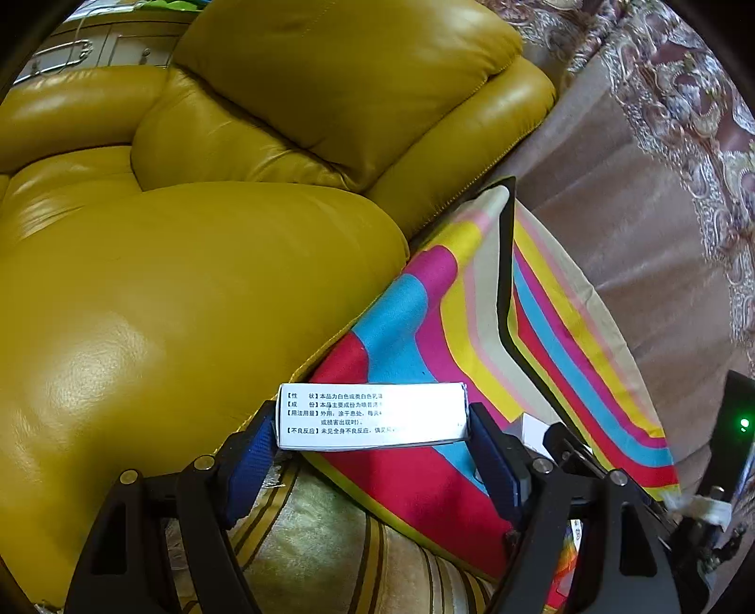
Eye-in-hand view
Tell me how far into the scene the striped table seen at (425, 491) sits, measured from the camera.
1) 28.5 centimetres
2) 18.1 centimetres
2
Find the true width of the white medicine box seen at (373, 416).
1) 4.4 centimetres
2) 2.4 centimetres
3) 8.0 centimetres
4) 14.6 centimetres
2
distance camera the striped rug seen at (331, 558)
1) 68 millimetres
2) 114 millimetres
2
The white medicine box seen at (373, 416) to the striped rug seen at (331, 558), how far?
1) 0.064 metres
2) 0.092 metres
2
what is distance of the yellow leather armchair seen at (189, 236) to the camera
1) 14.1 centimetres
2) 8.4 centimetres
1
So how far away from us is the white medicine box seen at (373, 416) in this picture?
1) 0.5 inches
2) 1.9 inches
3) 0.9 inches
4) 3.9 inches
4
